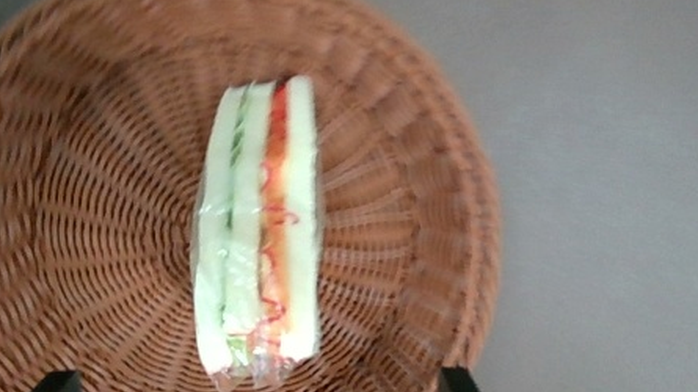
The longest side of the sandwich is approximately 15 centimeters.
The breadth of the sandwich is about 6 centimeters.
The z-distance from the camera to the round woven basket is 34 centimeters.
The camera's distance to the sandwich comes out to 27 centimeters.
